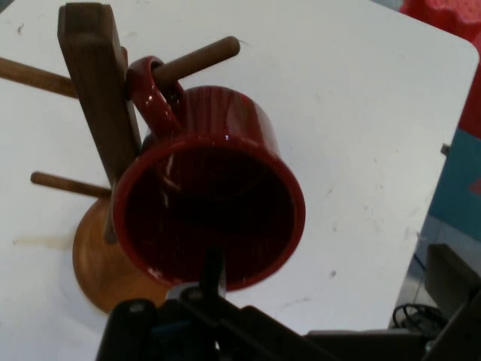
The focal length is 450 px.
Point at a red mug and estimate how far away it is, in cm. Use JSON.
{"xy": [209, 183], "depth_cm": 31.3}
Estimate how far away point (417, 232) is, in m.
0.511
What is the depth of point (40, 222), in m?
0.488
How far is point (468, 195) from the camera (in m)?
1.027
